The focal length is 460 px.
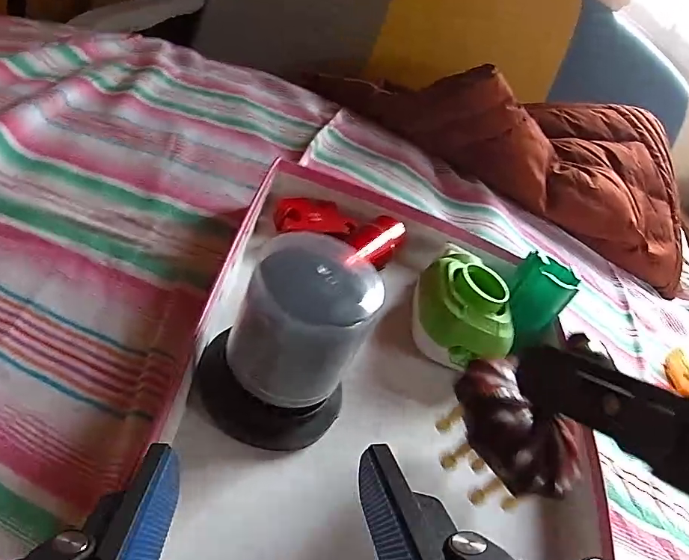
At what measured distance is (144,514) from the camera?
0.08m

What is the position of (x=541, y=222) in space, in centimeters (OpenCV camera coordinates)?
(21.0, -6.4, 45.3)

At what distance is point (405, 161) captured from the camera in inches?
15.97

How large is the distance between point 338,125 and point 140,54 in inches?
8.63

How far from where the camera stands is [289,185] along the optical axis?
0.27 metres

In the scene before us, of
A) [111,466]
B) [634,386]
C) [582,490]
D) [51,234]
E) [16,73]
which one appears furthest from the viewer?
[16,73]

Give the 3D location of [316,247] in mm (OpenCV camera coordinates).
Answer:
(-9, -10, 150)

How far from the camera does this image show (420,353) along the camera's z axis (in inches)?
9.02

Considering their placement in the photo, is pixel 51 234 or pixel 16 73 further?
pixel 16 73

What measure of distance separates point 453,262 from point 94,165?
0.728 ft

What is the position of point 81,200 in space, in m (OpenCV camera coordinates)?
(-0.146, -0.049, 0.227)

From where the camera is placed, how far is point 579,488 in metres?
0.18

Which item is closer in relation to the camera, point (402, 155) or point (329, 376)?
point (329, 376)

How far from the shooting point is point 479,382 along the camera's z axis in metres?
0.16

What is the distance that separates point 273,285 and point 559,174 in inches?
16.80

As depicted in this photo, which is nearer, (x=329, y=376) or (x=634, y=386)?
(x=634, y=386)

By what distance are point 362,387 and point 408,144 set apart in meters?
0.31

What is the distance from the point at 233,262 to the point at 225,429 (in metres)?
0.07

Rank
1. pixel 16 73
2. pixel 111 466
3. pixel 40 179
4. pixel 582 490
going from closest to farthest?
pixel 111 466
pixel 582 490
pixel 40 179
pixel 16 73

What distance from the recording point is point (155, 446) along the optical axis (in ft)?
0.34

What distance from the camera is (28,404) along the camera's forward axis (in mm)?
136

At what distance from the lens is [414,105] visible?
423 millimetres

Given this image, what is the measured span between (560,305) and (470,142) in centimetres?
23.5
